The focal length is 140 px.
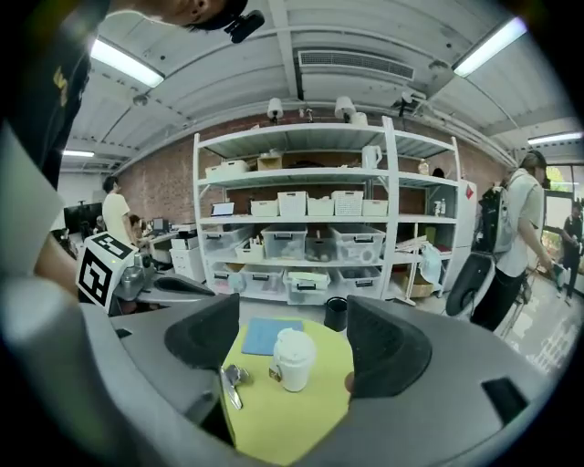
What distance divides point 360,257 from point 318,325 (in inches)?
32.52

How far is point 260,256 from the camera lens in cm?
128.5

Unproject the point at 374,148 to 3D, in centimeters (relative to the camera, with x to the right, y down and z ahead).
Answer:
(77.7, -77.2, 106.8)

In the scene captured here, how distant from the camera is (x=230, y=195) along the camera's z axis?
1.891m

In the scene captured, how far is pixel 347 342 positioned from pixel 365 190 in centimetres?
173.7

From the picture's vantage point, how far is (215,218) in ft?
4.341

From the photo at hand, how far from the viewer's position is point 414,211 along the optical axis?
1576 mm

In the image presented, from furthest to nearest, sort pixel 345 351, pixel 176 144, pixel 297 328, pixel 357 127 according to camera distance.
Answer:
pixel 176 144 > pixel 357 127 > pixel 297 328 > pixel 345 351

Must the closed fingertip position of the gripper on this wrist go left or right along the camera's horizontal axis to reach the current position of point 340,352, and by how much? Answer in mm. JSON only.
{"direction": "right", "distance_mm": 173}

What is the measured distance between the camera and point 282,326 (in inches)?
18.46

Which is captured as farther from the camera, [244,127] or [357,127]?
[244,127]

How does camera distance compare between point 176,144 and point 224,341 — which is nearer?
point 224,341

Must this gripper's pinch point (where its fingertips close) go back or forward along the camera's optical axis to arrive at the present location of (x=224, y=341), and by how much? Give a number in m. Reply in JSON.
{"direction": "back", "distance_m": 0.042}

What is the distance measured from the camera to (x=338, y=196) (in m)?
1.120

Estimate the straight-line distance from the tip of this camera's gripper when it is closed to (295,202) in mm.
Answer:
1133

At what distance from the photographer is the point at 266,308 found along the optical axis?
1426 millimetres

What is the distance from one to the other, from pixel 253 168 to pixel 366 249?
1.398m

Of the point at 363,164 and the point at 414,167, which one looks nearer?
the point at 363,164

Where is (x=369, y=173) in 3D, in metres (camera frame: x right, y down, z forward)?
(0.668, -0.489, 1.052)

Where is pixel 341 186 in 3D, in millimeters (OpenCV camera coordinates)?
(653, -573, 1701)

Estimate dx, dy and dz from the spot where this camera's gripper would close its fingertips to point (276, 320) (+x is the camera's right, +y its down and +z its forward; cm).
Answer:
(-5.7, 30.9, 38.4)

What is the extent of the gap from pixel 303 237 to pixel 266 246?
0.356m

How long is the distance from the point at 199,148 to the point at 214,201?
0.906 m

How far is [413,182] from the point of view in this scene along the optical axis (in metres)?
1.233

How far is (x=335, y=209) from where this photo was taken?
3.848 ft

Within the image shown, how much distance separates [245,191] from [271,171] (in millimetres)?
847

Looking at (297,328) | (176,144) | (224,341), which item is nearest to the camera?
(224,341)
